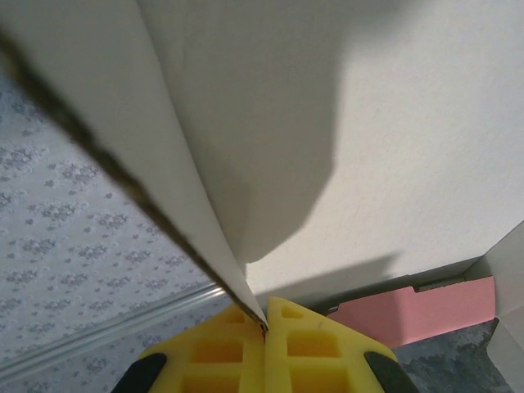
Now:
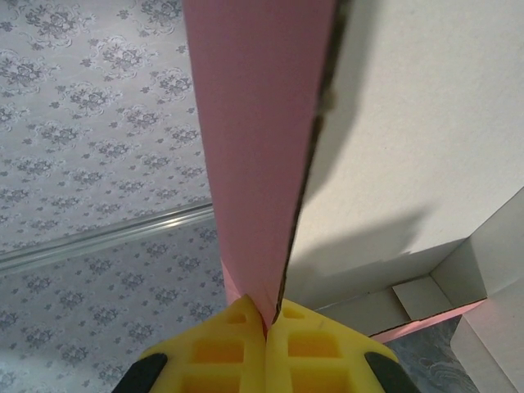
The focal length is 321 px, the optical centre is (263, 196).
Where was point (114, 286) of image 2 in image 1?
hidden
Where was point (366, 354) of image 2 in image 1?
on the gripper
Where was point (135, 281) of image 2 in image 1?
hidden
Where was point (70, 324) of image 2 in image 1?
out of view
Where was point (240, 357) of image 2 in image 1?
on the gripper
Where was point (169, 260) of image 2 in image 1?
hidden
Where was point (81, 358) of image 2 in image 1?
out of view
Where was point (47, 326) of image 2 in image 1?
out of view
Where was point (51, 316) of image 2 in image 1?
out of view
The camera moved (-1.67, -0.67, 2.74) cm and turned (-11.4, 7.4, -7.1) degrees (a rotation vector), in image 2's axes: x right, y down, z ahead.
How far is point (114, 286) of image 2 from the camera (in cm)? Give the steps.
Same point in image 1: hidden, so can't triangulate
Estimated depth ≈ 71.4 cm
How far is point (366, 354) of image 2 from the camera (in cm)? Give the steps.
Same point in image 1: it moves with the camera, so can't triangulate
Estimated depth ≈ 6.2 cm
